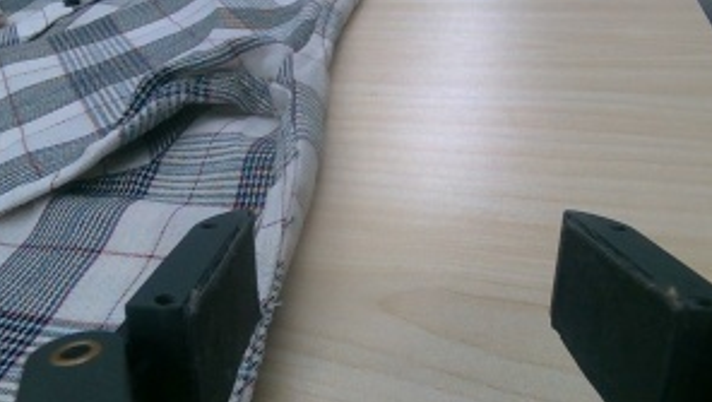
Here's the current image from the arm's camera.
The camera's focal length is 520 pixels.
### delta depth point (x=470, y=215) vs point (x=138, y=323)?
4.3 inches

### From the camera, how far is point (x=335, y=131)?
8.8 inches

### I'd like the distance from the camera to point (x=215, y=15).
11.9 inches

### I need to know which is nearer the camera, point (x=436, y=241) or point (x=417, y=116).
point (x=436, y=241)

